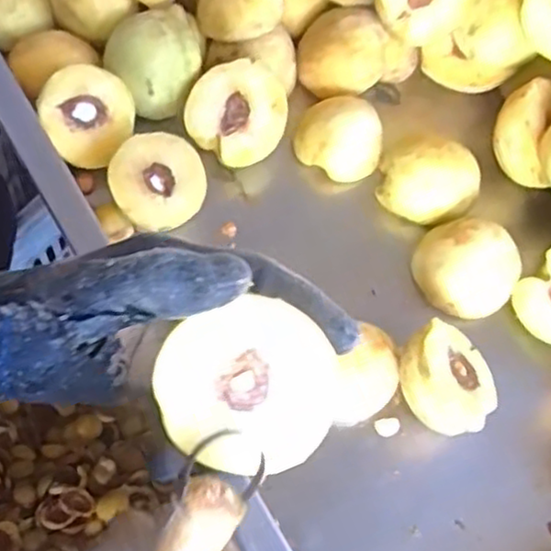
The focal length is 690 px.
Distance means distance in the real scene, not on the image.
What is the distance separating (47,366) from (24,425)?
0.54 meters

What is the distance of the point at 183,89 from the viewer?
1.639 feet

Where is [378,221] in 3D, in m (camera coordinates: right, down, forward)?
(0.072, -0.036, 0.519)

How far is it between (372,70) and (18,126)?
0.25m

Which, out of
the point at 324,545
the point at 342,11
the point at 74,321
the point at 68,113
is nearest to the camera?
the point at 74,321

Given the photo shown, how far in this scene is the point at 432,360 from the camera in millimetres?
412

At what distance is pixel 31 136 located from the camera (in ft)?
1.49

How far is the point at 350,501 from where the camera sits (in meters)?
0.42

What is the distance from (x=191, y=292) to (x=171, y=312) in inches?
0.44

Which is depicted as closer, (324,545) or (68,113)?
(324,545)

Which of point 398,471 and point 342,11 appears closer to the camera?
point 398,471

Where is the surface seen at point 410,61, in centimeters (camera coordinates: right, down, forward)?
(9.9, -15.8, 56.6)

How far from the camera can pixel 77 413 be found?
2.504 ft

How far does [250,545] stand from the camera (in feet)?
1.14

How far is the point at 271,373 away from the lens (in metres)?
0.26

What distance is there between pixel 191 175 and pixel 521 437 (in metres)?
0.27

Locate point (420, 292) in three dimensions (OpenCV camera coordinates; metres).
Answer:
(0.096, 0.014, 0.487)

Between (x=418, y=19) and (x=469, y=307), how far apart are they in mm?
207

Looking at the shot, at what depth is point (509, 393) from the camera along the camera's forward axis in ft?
1.53

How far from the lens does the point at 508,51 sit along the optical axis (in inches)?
21.25

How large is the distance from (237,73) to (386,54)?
121 millimetres

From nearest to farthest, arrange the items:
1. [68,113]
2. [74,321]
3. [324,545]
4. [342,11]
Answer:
1. [74,321]
2. [324,545]
3. [68,113]
4. [342,11]
